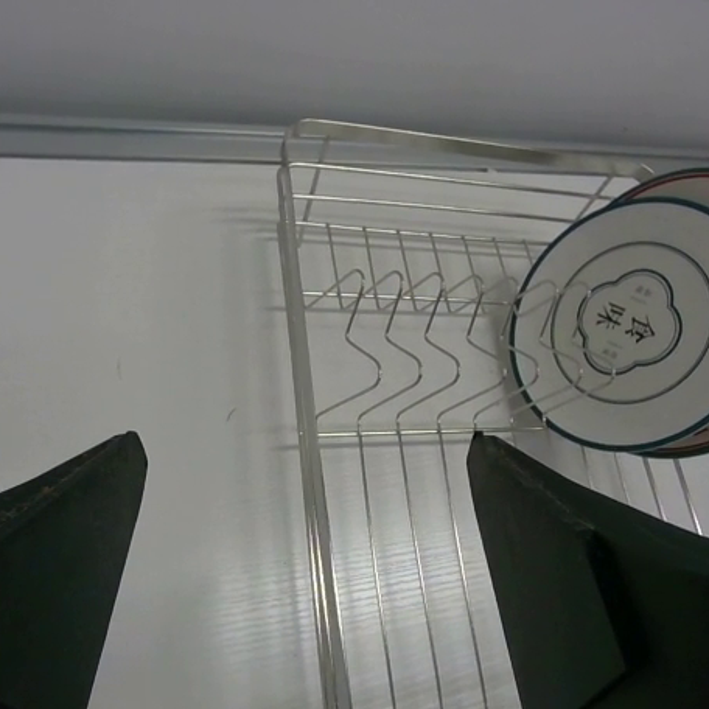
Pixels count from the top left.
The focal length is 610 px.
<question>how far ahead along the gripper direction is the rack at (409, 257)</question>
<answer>0.329 metres forward.</answer>
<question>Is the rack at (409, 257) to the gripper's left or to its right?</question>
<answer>For the rack at (409, 257), it's right.</answer>
